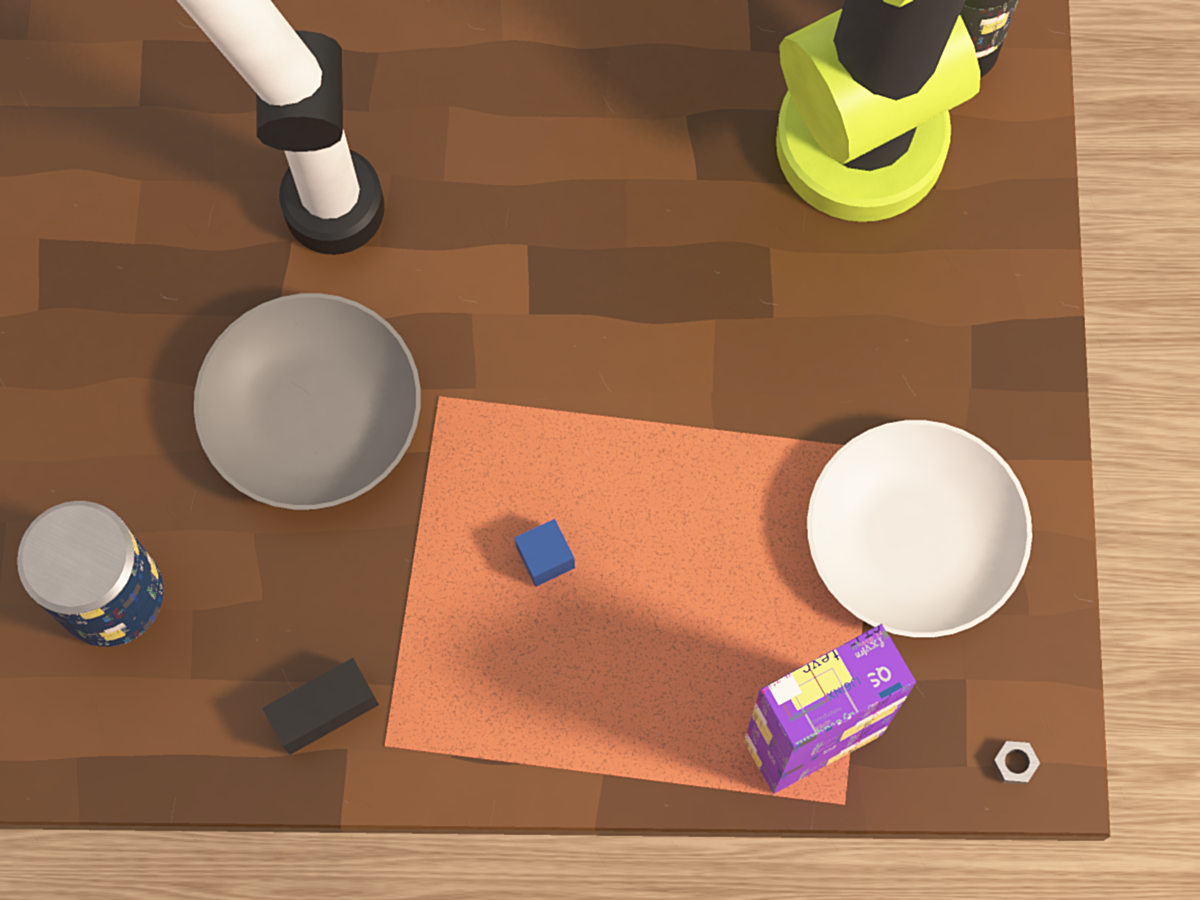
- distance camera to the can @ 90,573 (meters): 1.48
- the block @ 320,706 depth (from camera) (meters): 1.53
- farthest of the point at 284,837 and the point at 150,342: point at 284,837
